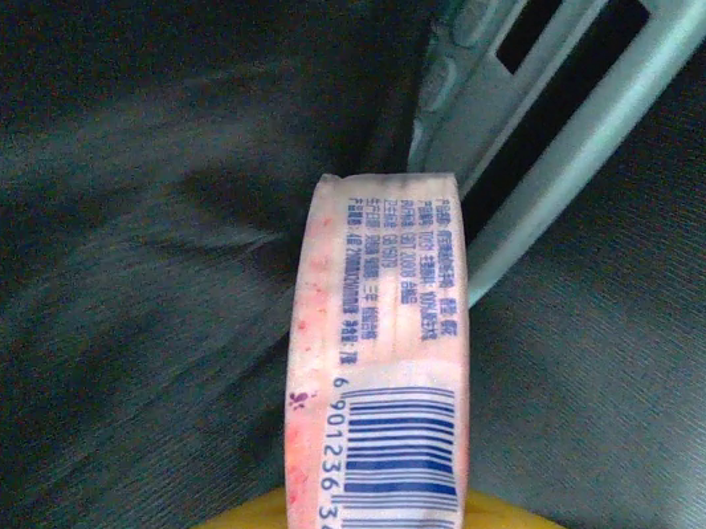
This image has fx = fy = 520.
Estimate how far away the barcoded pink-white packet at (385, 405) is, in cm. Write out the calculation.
Physical size ≈ 2.3 cm
Edges: (286, 405), (468, 405)
Apparent size = 468 − 286 = 182 px
Depth = focal length × physical size ÷ apparent size = 520 × 2.3 ÷ 182 = 6.6 cm
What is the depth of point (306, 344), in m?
0.070
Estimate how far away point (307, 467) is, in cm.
6.3
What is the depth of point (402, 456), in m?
0.063
